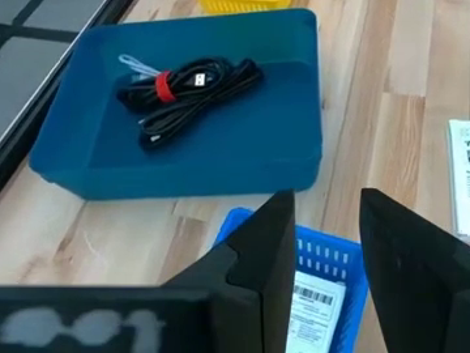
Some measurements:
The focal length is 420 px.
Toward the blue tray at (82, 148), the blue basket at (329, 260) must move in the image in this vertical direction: up.
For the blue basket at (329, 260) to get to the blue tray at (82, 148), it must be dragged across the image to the left.
